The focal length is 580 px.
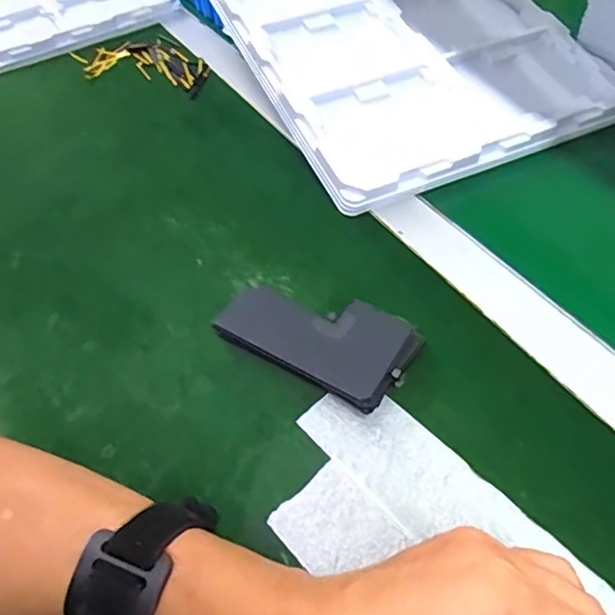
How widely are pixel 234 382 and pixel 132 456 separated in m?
0.073

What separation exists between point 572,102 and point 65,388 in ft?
1.509

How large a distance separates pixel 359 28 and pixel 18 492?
1.545 ft

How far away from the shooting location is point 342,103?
0.482 meters

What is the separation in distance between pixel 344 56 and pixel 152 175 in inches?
7.87

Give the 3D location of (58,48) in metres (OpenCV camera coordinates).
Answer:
(-0.287, -0.298, 0.632)

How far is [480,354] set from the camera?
368mm

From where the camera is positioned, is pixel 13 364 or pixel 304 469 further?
pixel 13 364

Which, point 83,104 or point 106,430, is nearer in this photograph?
point 106,430

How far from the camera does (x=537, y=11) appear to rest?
0.555 meters

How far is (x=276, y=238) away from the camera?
1.419ft

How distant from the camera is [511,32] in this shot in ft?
1.772

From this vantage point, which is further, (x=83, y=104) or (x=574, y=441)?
(x=83, y=104)

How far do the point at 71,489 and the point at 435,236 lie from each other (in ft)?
0.965

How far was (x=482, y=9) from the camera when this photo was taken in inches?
21.85

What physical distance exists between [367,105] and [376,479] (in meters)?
0.309

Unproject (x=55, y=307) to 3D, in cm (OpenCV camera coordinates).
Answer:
(-17.8, 0.0, 40.2)

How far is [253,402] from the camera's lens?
1.160 ft

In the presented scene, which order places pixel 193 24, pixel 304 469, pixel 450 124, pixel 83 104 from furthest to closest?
pixel 193 24, pixel 83 104, pixel 450 124, pixel 304 469

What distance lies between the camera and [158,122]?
534mm

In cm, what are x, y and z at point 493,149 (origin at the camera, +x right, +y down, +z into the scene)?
(14.9, -12.7, 46.8)

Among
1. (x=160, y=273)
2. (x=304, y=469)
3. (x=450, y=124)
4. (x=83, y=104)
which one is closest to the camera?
(x=304, y=469)

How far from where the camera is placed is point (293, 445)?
334mm
